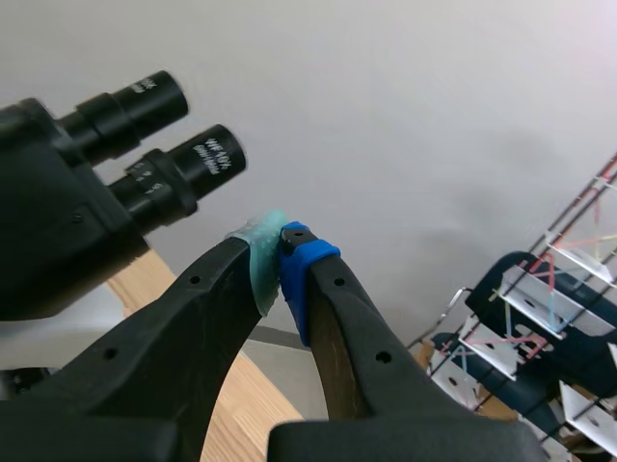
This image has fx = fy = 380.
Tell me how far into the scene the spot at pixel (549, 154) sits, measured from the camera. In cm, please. 104.4
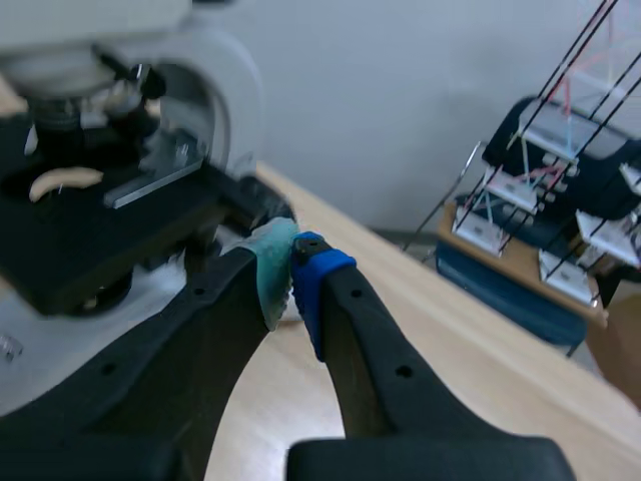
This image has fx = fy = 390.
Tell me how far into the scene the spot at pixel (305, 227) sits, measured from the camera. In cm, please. 53.7
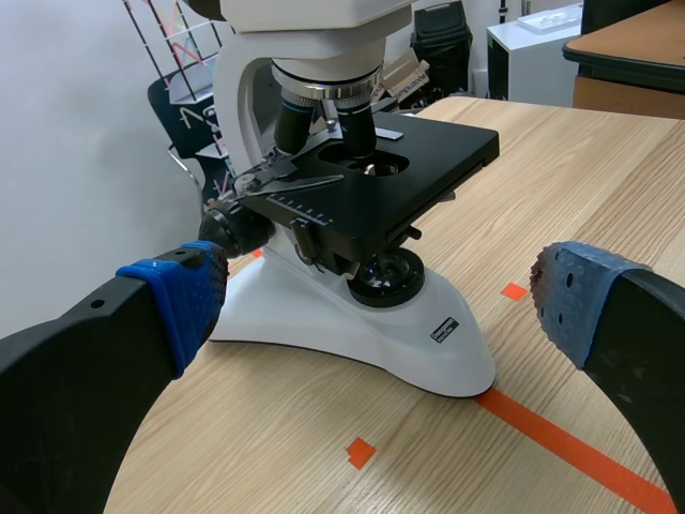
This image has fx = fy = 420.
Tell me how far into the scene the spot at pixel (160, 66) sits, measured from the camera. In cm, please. 125.4
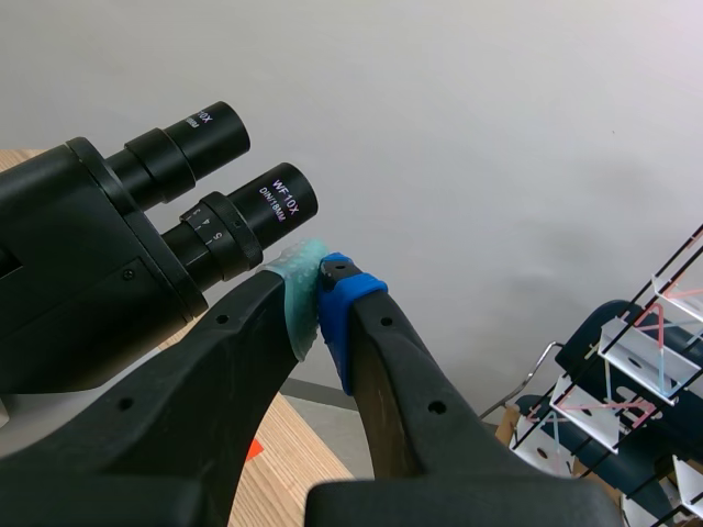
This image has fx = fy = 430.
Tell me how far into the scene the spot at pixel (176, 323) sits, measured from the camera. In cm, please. 15.5
